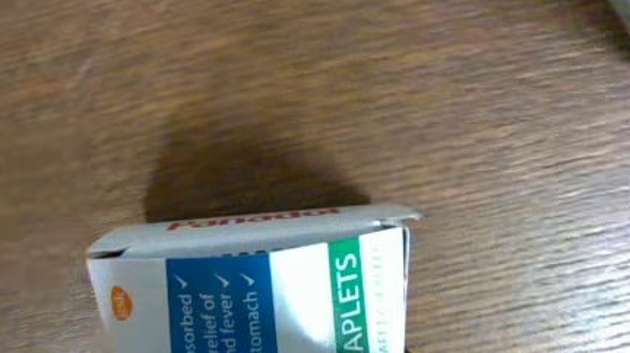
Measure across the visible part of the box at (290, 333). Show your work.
Physical span ≈ 4.2 cm
Opposite edges: (110, 333), (405, 333)
Span in the image = 405 - 110 = 295 px
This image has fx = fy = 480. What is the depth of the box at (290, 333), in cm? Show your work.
Depth = focal length × physical span / span in the image = 480 × 4.2 / 295 = 6.8 cm
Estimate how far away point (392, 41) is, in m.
0.088
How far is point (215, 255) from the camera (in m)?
0.063
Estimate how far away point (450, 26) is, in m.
0.088
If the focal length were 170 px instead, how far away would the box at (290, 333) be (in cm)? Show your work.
Depth = focal length × physical span / span in the image = 170 × 4.2 / 295 = 2.4 cm
